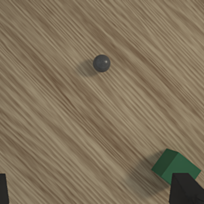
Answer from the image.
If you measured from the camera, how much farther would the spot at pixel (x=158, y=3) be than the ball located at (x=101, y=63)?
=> ~4.6 centimeters
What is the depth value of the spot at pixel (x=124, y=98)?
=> ~32.8 centimeters
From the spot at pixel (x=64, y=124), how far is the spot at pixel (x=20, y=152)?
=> ~7.3 centimeters
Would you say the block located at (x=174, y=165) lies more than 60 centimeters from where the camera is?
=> no
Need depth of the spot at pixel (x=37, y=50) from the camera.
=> ~31.5 centimeters
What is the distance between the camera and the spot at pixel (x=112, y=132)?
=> ~32.2 centimeters
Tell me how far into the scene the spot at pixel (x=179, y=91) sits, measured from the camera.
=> ~34.1 centimeters
